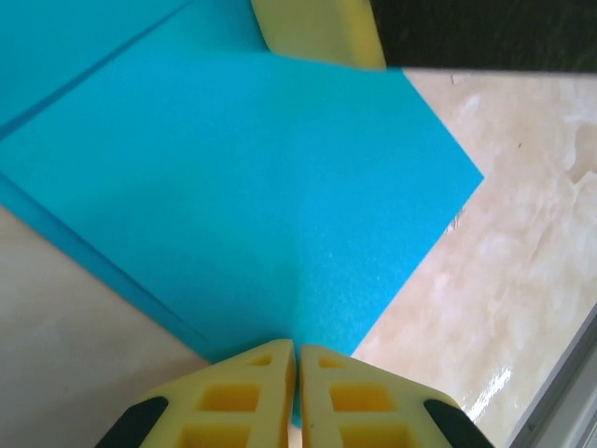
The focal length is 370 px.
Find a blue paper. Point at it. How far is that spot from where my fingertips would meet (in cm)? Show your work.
Where the fingertips would meet: pixel (295, 361), depth ~ 9.4 cm
Blue paper: pixel (257, 195), depth ~ 9.0 cm
Forward = object depth - fingertip depth = 9.0 - 9.4 = -0.4 cm
Right of the fingertips ~ -0.9 cm
Down from the fingertips ~ -4.2 cm
Distance = sqrt(forward**2 + right**2 + down**2) = sqrt((-0.4)**2 + (-0.9)**2 + (-4.2)**2) = 4.3 cm
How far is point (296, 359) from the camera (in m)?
0.097
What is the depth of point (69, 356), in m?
0.072
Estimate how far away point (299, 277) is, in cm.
9.8
